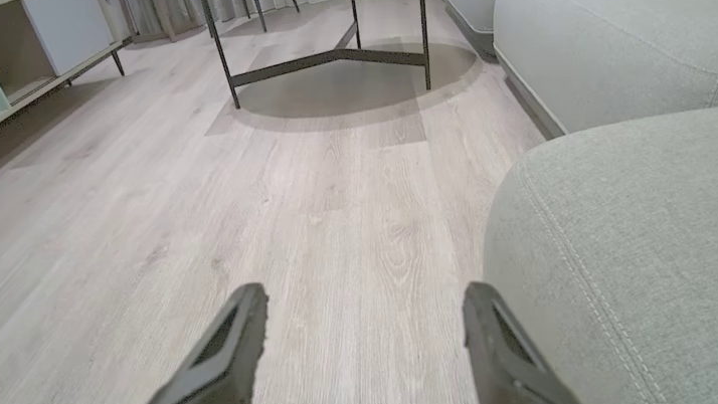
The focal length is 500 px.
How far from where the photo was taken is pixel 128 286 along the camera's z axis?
1.017 m

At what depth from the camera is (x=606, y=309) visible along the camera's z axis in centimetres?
31.7

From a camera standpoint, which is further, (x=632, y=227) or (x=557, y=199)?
(x=557, y=199)

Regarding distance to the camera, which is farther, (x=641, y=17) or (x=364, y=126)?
(x=364, y=126)

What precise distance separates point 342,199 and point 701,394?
37.38 inches

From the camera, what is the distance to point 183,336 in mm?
856

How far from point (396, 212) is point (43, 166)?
4.462ft

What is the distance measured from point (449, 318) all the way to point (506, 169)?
0.482 metres

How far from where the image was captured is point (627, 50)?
75.2cm

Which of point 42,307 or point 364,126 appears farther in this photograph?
point 364,126

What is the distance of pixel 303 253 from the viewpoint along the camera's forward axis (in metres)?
1.006

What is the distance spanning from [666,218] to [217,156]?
1.345 metres

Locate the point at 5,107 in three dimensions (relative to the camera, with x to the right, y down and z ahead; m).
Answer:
(-1.274, -0.343, 1.787)

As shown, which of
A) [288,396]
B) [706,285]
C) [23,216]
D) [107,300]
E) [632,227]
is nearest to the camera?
[706,285]

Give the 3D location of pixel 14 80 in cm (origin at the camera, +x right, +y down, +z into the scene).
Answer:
(-144.5, -50.9, 208.4)

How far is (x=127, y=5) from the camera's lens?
3460 millimetres

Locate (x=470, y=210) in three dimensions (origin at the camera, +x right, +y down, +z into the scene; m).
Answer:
(0.231, 0.018, 1.032)

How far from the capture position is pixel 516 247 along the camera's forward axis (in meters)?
0.455

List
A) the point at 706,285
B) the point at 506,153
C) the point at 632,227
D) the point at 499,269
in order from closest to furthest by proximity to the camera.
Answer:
the point at 706,285 → the point at 632,227 → the point at 499,269 → the point at 506,153

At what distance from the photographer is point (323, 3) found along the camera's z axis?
358.7 centimetres

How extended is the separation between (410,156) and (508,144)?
0.802ft

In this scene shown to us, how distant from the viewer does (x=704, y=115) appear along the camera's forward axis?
0.454m

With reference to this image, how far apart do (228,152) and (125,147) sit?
473 mm
